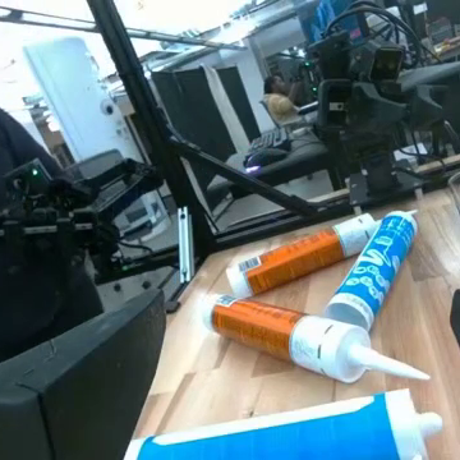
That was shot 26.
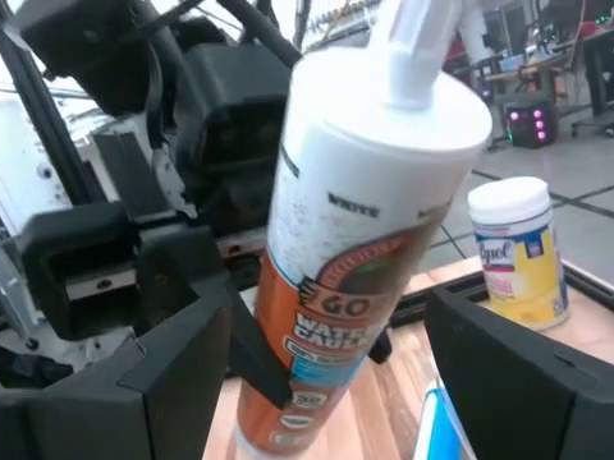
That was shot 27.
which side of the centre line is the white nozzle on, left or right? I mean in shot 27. right
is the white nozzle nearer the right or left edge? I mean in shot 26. right
